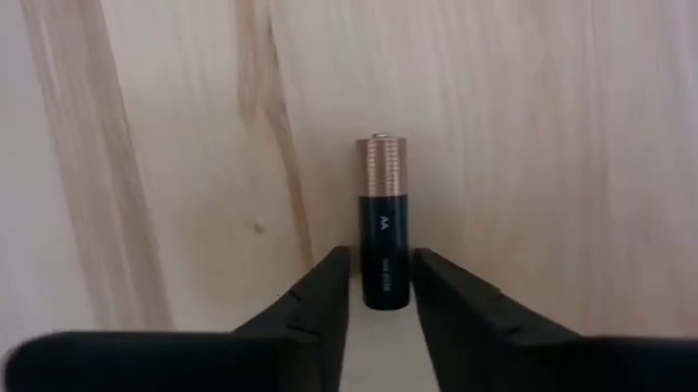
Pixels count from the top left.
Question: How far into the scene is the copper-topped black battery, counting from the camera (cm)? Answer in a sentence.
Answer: I'd say 9.4 cm.

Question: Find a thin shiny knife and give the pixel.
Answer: I don't see any thin shiny knife in this image.

